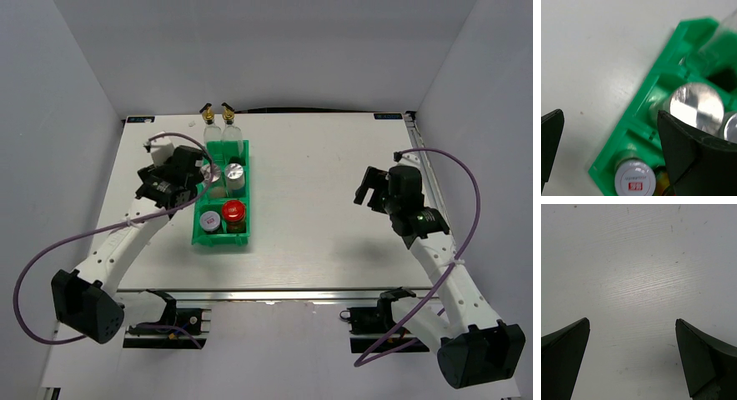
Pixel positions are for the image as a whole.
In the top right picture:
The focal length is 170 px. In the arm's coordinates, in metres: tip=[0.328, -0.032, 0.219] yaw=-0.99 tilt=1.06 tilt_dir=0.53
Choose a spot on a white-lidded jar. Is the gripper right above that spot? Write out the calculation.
White-lidded jar: at (635, 182)
Where the gripper would land: (604, 120)
Error right in the image ≈ 0.042 m
Error up in the image ≈ -0.091 m
Image right, in the arm's axes = (cos(yaw), sin(yaw)) = (cos(-0.99), sin(-0.99)) = (0.549, -0.836)
Image up, in the arm's axes = (-sin(yaw), cos(yaw)) = (0.836, 0.549)
Move = error right × image right + error up × image up = 0.042 × (0.549, -0.836) + (-0.091) × (0.836, 0.549) = (-0.053, -0.085) m
Target = tip + move = (0.328, -0.032) + (-0.053, -0.085) = (0.275, -0.117) m
Length of the move = √((-0.053)² + (-0.085)²) = 0.100 m
Lined up (within 0.02 m)? 0.100 ≥ 0.02, so no
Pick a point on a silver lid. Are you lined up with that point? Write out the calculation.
Silver lid: at (696, 106)
Where the gripper would land: (604, 120)
Error right in the image ≈ 0.107 m
Error up in the image ≈ 0.012 m
Image right, in the arm's axes = (cos(yaw), sin(yaw)) = (cos(-0.99), sin(-0.99)) = (0.549, -0.836)
Image up, in the arm's axes = (-sin(yaw), cos(yaw)) = (0.836, 0.549)
Move = error right × image right + error up × image up = 0.107 × (0.549, -0.836) + 0.012 × (0.836, 0.549) = (0.069, -0.083) m
Target = tip + move = (0.328, -0.032) + (0.069, -0.083) = (0.397, -0.115) m
Length of the move = √(0.069² + (-0.083)²) = 0.108 m
Lined up (within 0.02 m)? 0.108 ≥ 0.02, so no
